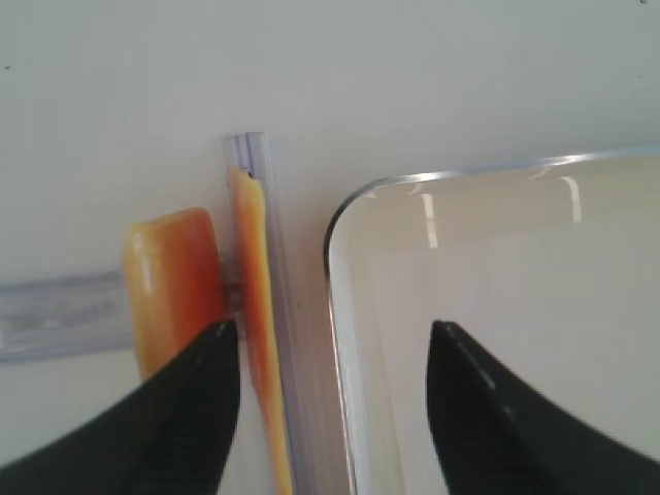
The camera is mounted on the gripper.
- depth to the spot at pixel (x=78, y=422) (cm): 22.9
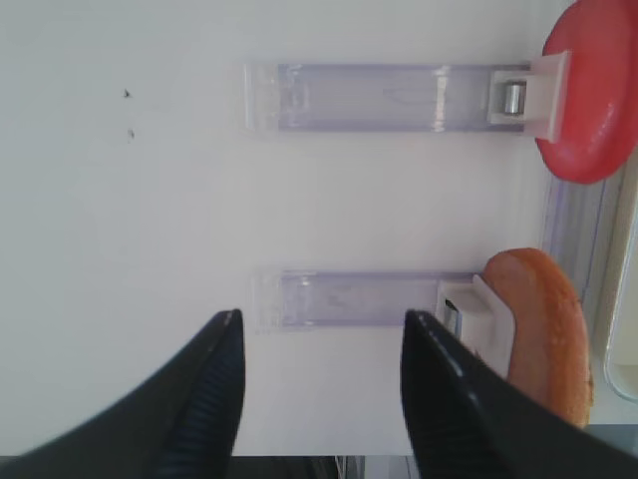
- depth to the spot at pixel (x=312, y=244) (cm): 28.0
